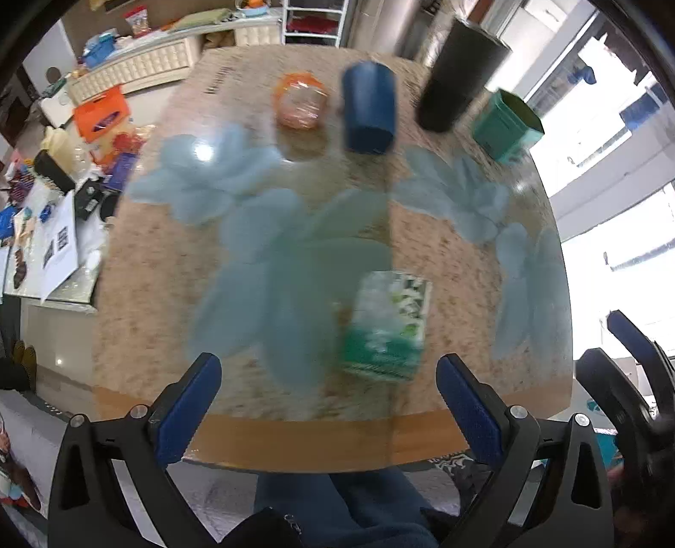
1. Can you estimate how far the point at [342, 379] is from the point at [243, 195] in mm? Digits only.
204
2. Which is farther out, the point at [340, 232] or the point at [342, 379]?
point at [340, 232]
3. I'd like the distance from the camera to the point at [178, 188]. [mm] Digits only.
242
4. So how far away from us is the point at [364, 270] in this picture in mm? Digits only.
248
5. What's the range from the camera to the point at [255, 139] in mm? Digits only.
272
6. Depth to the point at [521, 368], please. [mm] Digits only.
247
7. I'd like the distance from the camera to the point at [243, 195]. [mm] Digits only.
250
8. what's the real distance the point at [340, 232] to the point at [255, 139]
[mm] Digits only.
157
